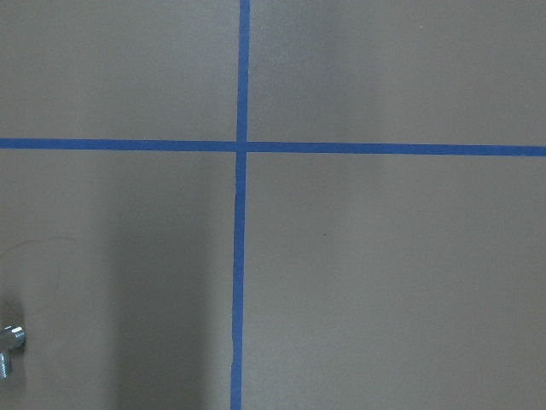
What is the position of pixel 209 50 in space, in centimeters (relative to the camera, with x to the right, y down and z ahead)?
(-6.3, -15.0, 38.7)

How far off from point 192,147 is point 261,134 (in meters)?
0.068

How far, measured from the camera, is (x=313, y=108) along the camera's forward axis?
385 mm

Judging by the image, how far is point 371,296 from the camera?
375 millimetres

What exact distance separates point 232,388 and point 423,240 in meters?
0.229

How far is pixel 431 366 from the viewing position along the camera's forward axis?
14.66 inches

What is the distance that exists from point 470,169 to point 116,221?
34.6cm

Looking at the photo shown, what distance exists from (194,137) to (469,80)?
277mm

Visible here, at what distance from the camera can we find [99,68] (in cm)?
38.4

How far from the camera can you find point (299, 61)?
0.388 m

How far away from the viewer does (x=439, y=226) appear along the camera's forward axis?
381 mm

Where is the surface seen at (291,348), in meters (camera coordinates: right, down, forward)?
(0.017, 0.136, 0.371)

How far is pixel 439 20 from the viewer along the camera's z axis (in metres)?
0.393

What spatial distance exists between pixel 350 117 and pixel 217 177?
0.142 metres

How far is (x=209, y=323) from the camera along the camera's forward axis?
371mm

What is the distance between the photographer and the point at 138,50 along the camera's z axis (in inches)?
15.20

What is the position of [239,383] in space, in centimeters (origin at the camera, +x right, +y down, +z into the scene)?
(-3.2, 16.9, 36.8)

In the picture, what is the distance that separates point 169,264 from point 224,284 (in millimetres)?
56
